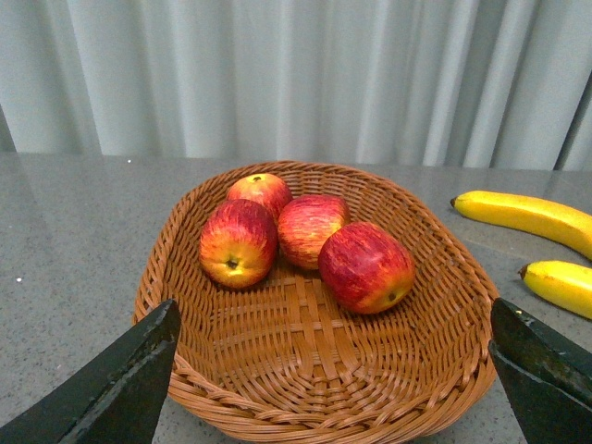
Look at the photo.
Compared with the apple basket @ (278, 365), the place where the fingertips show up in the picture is higher.
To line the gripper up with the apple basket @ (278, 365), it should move 0.8 in to the left and 5.4 in down.
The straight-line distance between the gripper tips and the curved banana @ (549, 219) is 17.2 in.
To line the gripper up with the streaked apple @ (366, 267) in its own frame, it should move 1.7 in to the right and 3.4 in down.
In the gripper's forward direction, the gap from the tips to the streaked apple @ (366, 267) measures 5.4 in.
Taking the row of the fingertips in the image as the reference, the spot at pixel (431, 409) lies below it.
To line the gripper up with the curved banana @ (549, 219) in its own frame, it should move 11.4 in to the right and 5.4 in down.
